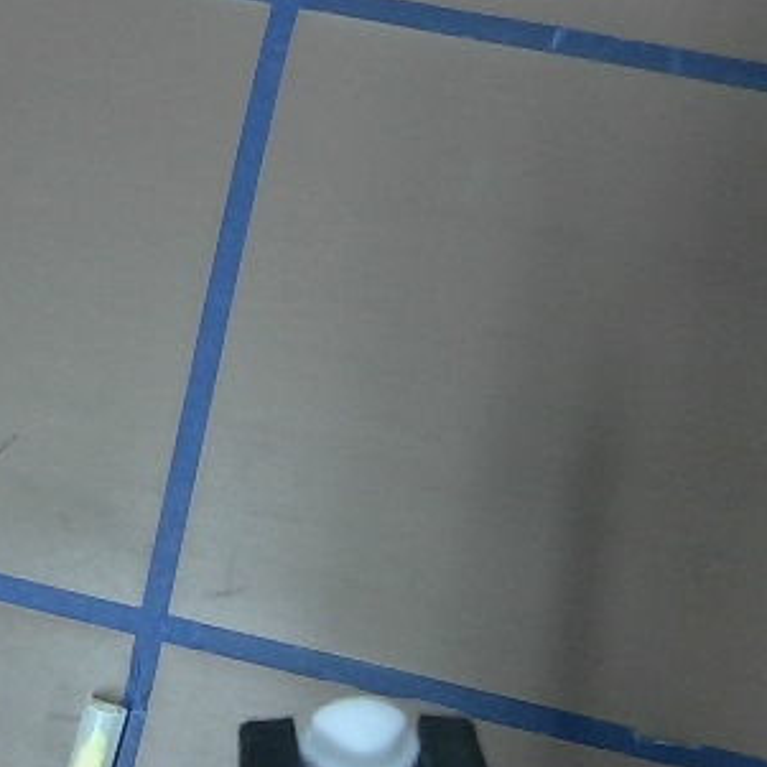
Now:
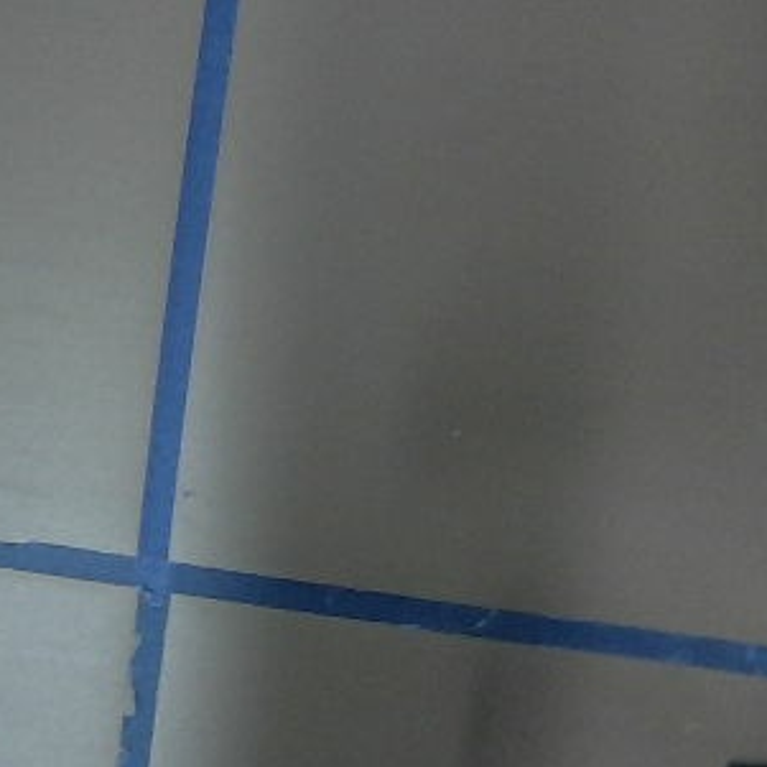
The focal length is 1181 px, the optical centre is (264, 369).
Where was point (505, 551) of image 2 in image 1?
out of view
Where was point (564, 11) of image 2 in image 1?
out of view
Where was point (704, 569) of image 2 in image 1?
out of view
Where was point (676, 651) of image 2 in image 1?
out of view
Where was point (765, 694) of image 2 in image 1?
out of view
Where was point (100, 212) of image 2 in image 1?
out of view
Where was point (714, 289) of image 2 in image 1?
out of view
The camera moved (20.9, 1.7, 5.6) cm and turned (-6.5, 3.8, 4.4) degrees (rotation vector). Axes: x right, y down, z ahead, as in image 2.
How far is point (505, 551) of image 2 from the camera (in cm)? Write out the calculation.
Same point in image 1: out of view, so can't triangulate
Depth by eye ≈ 37.3 cm
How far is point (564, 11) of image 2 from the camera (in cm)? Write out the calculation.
Same point in image 1: out of view, so can't triangulate
Depth by eye ≈ 35.8 cm
